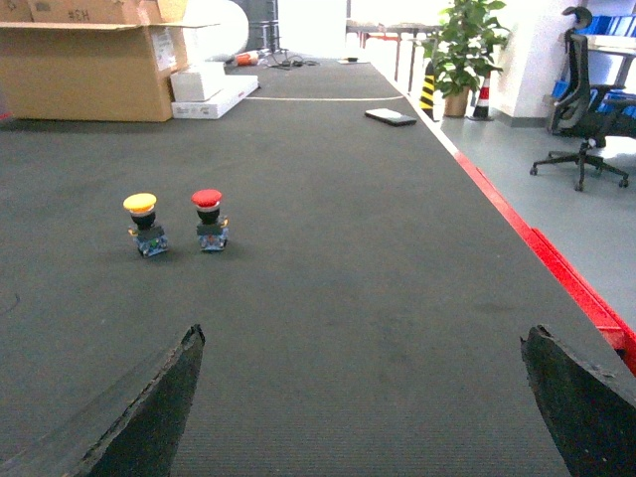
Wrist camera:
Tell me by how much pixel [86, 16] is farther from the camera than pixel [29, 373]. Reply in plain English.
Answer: The front-to-back separation from pixel [29, 373] back to pixel [86, 16] is 67.6 centimetres.
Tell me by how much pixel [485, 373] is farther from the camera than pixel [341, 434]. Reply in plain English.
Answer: The front-to-back separation from pixel [341, 434] back to pixel [485, 373] is 5.2 centimetres.
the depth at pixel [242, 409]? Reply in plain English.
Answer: As far as I can tell, pixel [242, 409] is 33.7 centimetres from the camera.
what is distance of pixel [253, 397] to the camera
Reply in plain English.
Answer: The camera depth at pixel [253, 397] is 34.6 centimetres.
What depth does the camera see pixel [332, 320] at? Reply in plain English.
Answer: From where the picture was taken, pixel [332, 320] is about 43.1 centimetres away.
